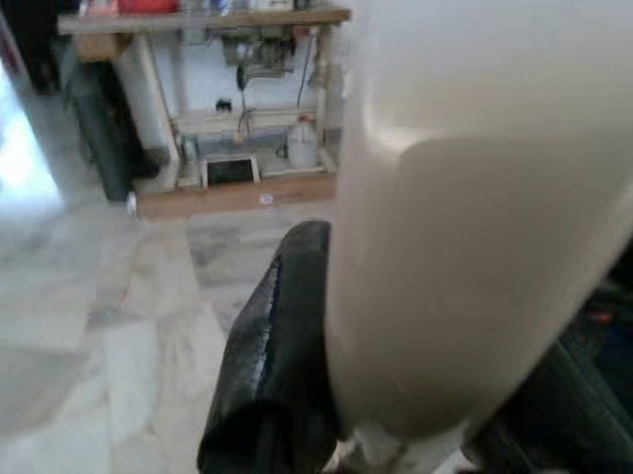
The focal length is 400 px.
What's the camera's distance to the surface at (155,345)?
107.6cm
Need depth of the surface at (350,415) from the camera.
6.9cm
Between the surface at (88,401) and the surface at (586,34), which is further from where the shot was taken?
the surface at (88,401)
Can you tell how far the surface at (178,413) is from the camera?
91.8cm
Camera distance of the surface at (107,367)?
102.0cm
